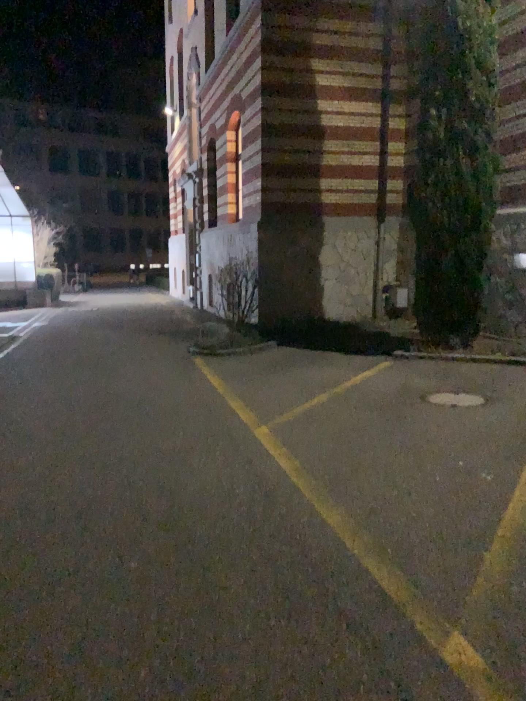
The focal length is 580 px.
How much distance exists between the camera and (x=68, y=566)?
299 cm

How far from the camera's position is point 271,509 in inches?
143

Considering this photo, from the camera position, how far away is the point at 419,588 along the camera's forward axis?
271cm

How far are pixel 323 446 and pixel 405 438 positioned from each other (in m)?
0.72

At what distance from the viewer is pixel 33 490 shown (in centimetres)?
402

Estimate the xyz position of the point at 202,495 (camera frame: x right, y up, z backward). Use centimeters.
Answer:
(-39, -101, -386)

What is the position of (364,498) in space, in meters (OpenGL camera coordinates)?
(0.66, -1.00, -3.75)

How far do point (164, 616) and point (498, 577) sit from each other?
1.57m

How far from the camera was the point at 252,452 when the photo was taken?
468cm

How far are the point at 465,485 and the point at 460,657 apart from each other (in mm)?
1797

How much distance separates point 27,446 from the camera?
490 centimetres

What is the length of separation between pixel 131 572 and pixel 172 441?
2.06 m

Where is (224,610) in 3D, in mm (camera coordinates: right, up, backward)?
(-165, -1186, -2584)

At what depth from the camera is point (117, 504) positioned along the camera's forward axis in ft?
12.3

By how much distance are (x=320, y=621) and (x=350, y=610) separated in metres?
0.16

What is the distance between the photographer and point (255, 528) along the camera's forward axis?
3381 millimetres

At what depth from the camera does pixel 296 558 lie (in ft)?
9.92
